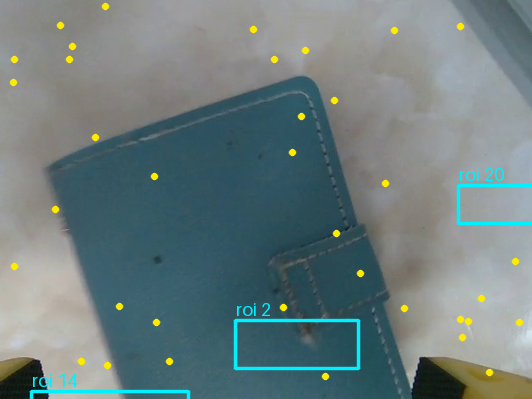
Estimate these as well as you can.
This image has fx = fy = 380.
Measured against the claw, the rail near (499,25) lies right.
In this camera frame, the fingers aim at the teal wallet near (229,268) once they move up.
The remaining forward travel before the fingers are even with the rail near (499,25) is 4.7 centimetres.
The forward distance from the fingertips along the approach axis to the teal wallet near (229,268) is 1.8 centimetres.
